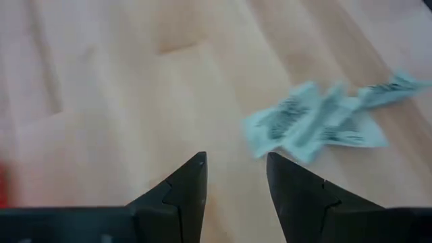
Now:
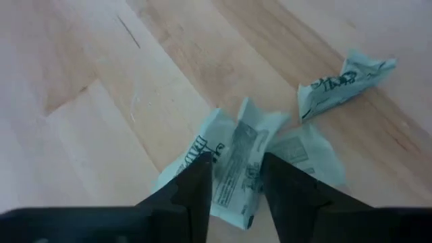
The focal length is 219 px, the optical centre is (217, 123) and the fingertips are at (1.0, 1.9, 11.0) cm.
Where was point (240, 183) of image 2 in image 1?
[316, 135]
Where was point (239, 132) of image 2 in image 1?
[327, 103]
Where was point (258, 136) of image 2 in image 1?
[338, 109]
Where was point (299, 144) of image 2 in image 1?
[353, 123]
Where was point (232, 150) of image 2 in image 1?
[317, 112]
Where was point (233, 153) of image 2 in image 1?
[317, 115]
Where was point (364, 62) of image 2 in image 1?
[406, 79]
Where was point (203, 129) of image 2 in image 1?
[297, 92]
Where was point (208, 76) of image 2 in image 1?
[292, 59]
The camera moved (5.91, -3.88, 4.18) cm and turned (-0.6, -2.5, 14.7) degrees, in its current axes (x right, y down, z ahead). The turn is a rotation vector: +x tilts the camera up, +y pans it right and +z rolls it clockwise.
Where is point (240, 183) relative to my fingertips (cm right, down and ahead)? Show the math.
Same point in image 1: (316, 135)
Lens distortion: small
Corrected for the turn = (316, 135) rotated by (0.6, 2.5, -14.7) degrees = (327, 106)
Disparity in x = 327 − 240 = 87 px
Pixels from centre = 327 − 217 = 110 px
Depth = (focal length × move right − pixels from centre × move ahead) ÷ disparity = (219 × 5.91 − 110 × 4.18) ÷ 87 = (1294.29 − 459.8) ÷ 87 = 834.49 ÷ 87 = 9.6 cm
Right of the camera = (x − centre x) × depth ÷ focal length = (240 − 217) × 9.6 ÷ 219 = 1.0 cm
Down from the camera = (y − centre y) × depth ÷ focal length = (183 − 123) × 9.6 ÷ 219 = 2.6 cm
From the fingertips = (right, down, depth) − fingertips = (1.0, 2.6, 9.6) − (1.0, 1.9, 11.0) = (0.0, 0.7, -1.4) cm
Between the fingers? yes
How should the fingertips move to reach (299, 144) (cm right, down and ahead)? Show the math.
Same point in image 1: (353, 123)
Lens distortion: small
Corrected for the turn = (353, 123) rotated by (0.6, 2.5, -14.7) degrees = (362, 84)
Disparity in x = 362 − 299 = 63 px
Pixels from centre = 362 − 217 = 145 px
Depth = (focal length × move right − pixels from centre × move ahead) ÷ disparity = (219 × 5.91 − 145 × 4.18) ÷ 63 = (1294.29 − 606.1) ÷ 63 = 688.19 ÷ 63 = 10.9 cm
Right of the camera = (x − centre x) × depth ÷ focal length = (299 − 217) × 10.9 ÷ 219 = 4.1 cm
Down from the camera = (y − centre y) × depth ÷ focal length = (144 − 123) × 10.9 ÷ 219 = 1.0 cm
From the fingertips = (right, down, depth) − fingertips = (4.1, 1.0, 10.9) − (1.0, 1.9, 11.0) = (3.1, -0.9, -0.1) cm
Between the fingers? maybe
